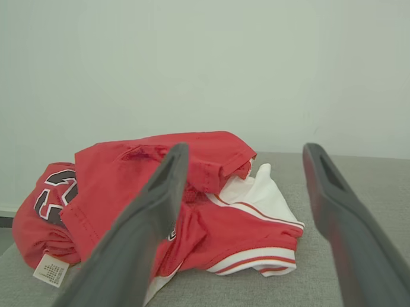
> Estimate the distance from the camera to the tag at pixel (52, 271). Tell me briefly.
28.3 cm.
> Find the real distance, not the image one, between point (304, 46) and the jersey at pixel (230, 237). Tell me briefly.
Straight line: 43.7 cm.
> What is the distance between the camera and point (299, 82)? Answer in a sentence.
The depth is 57.6 cm.
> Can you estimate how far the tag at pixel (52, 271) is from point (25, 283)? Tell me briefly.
3.2 cm or so.
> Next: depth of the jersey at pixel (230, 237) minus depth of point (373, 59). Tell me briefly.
-25.4 cm.
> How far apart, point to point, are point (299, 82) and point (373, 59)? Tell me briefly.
approx 15.3 cm
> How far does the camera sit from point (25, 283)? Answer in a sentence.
The depth is 28.9 cm.
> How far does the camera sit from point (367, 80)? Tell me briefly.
55.0 cm.
